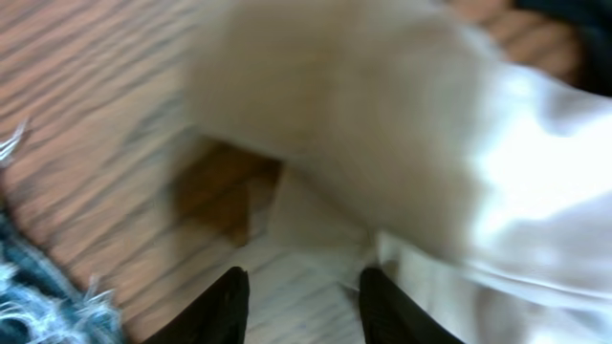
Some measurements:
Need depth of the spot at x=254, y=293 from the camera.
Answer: 11.3 cm
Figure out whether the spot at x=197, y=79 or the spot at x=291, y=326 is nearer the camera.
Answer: The spot at x=197, y=79
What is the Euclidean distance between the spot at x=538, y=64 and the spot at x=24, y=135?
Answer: 15.9 cm
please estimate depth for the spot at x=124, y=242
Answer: 10.3 cm
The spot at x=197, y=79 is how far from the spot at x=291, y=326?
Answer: 9.4 cm
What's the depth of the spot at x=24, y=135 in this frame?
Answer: 9.1 cm
